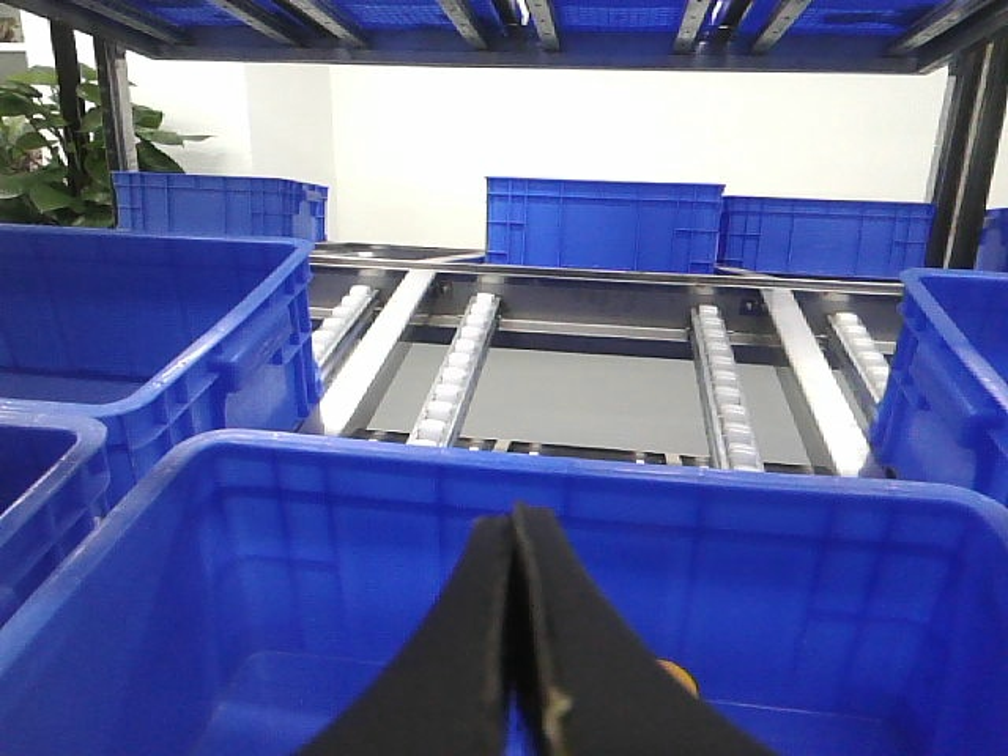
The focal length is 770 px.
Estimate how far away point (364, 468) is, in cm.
41.1
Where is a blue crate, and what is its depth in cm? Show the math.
Location: (552, 224)
Endpoints: (489, 222), (717, 229)
Size in the image = sqrt((717 - 489)**2 + (229 - 222)**2) = 228 px
Real size ~ 38.2 cm
Distance from the camera = focal length * real size / size in the image = 770 * 38.2 / 228 = 129.0 cm
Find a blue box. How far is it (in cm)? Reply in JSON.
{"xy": [169, 339], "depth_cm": 76.7}
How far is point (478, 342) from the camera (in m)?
0.900
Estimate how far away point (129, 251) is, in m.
0.731
